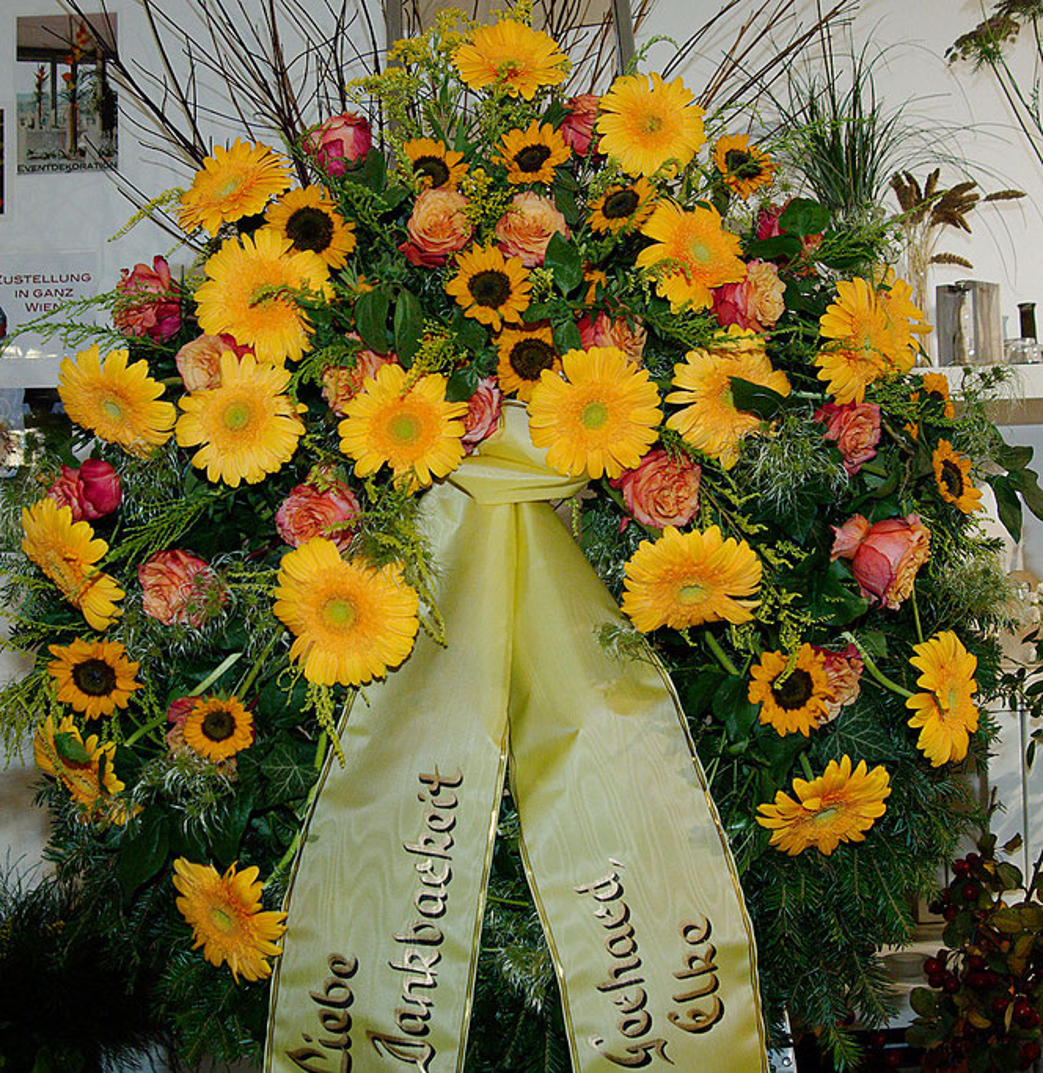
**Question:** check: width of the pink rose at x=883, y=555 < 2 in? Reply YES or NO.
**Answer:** NO

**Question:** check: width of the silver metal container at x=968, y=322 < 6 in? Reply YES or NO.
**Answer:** YES

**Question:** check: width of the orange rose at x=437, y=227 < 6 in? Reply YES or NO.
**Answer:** YES

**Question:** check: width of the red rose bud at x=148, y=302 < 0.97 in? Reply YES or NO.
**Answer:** NO

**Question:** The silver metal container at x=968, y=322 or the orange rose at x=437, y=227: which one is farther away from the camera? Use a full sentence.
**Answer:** Of the silver metal container at x=968, y=322 and the orange rose at x=437, y=227, the more remote from the camera is the silver metal container.

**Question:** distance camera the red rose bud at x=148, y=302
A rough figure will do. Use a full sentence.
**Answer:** The camera sees the red rose bud at x=148, y=302 at a depth of 57 in.

